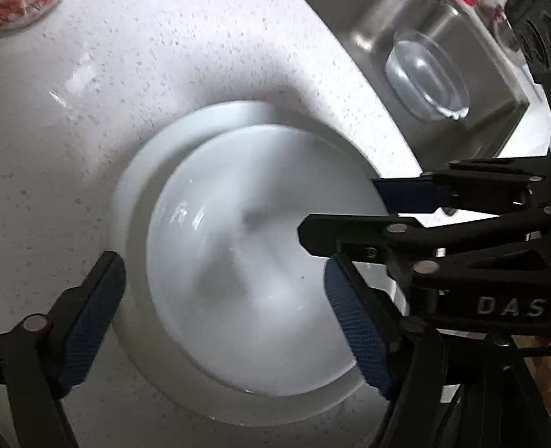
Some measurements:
### From where this photo was taken, how far away is pixel <3, 268> in inches? Digits only.
6.3

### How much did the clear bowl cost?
I can't tell its price from the photo.

### nearer the camera? pixel <36, 107> or the larger white plate located at <149, 172>
larger white plate located at <149, 172>

### For this image, is pixel <364, 306> less than 5 in away from the camera? Return a boolean.
True

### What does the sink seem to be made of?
Stainless steel or similar metal

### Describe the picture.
A black gripper reaches over pale, round stacked dishes on a speckled countertop, with a clear bowl in a sink at the upper right.

